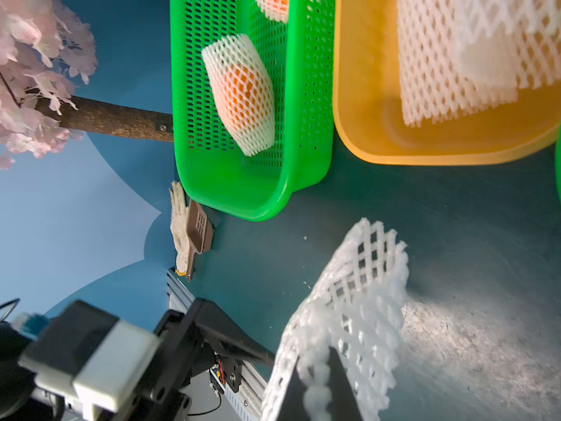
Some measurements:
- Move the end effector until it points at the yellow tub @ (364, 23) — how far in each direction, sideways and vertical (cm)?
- The move is 4 cm to the right and 13 cm up.
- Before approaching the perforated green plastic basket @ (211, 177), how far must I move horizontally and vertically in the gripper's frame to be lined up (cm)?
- The alignment correction needed for the perforated green plastic basket @ (211, 177) in the gripper's own frame is 16 cm to the left and 4 cm down.
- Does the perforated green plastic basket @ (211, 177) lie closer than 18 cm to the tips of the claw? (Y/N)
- N
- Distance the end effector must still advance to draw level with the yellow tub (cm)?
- 21 cm forward.
